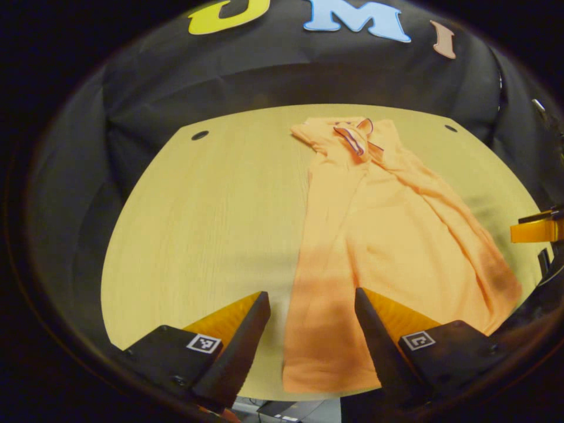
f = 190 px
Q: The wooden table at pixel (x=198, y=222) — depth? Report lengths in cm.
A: 27.1 cm
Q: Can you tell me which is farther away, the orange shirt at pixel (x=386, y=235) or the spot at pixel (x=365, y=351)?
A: the orange shirt at pixel (x=386, y=235)
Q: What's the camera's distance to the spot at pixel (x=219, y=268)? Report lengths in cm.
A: 21.5 cm
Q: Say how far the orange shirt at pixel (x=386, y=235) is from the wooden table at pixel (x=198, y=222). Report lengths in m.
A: 0.269 m
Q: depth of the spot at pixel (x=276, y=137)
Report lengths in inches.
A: 17.0 in
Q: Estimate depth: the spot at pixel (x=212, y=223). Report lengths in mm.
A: 266 mm
